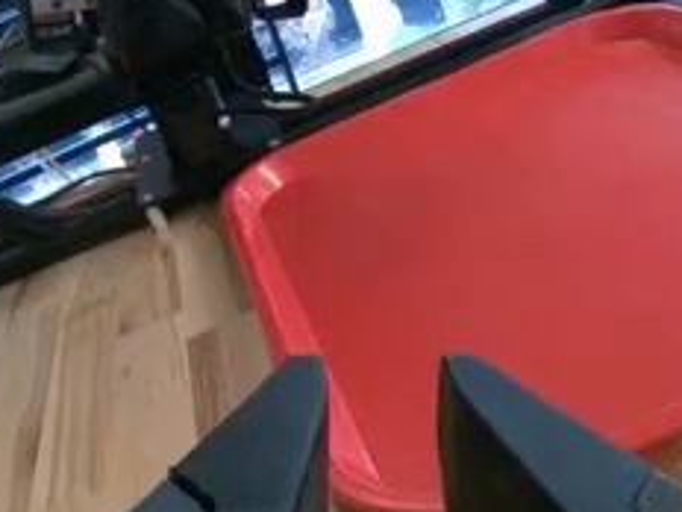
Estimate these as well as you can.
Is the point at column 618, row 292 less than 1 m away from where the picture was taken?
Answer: yes
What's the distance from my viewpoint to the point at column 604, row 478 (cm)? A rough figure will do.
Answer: Estimated at 8 cm.
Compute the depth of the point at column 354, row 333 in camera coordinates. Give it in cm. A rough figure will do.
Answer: 49 cm or so.
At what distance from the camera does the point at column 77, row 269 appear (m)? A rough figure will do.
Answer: 0.73 m or so.
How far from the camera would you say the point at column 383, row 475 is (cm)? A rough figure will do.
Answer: The camera is 39 cm from the point at column 383, row 475.
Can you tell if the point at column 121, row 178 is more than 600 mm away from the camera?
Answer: yes
